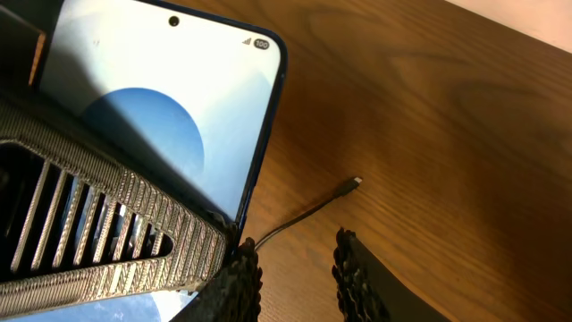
how far do the fingers have to go forward to get to the phone located at (167, 74)
(Unit: millimetres)
approx. 19 mm
To get the phone located at (167, 74) straight ahead of the gripper, up or down in its camera view?
up
What's the left-right separation from the fingertips to the phone located at (167, 74)? (Unit: millimetres)
left 35 mm
